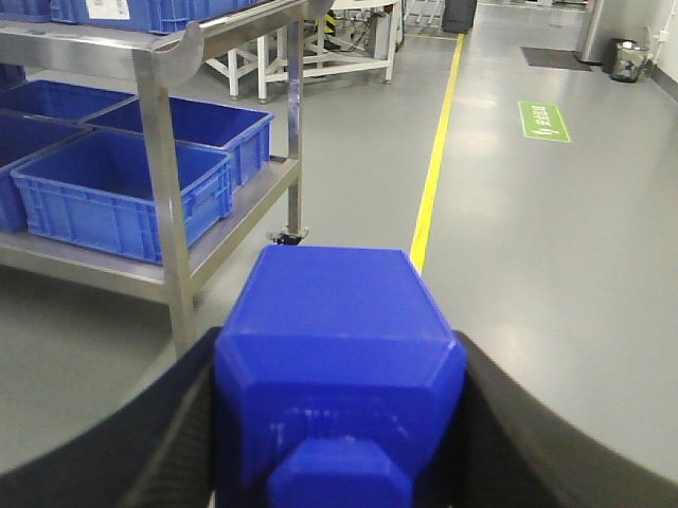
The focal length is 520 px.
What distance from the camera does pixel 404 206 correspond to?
7.593ft

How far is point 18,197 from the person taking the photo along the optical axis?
1.271 meters

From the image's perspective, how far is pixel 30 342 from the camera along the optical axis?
4.960ft

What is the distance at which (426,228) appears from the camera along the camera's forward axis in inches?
85.67

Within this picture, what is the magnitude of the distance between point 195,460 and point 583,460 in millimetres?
58

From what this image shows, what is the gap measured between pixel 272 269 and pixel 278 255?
0.015 meters

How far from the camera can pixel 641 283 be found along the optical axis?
1923 mm

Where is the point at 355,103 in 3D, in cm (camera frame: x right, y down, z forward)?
(10.4, -90.3, 352.8)

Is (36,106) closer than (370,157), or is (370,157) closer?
(36,106)

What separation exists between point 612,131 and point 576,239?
4.861 feet

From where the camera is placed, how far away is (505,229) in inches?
86.63

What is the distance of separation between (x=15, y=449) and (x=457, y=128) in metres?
2.708

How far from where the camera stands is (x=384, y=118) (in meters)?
3.299

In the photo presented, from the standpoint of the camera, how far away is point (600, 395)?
1.455 metres

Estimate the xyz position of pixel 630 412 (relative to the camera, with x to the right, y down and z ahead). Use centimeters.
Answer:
(76.8, 46.1, 140.9)

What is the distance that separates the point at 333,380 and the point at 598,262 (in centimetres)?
216.5

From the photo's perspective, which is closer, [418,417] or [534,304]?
[418,417]

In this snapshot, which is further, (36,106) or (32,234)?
(36,106)

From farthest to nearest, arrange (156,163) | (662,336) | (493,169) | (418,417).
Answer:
(493,169) → (662,336) → (156,163) → (418,417)

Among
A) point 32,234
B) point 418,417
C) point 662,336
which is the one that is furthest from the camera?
point 662,336

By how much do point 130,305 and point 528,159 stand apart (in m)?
2.130

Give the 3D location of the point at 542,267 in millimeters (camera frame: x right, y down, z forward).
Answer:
(753, 109, 1970)

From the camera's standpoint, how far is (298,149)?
5.615 ft
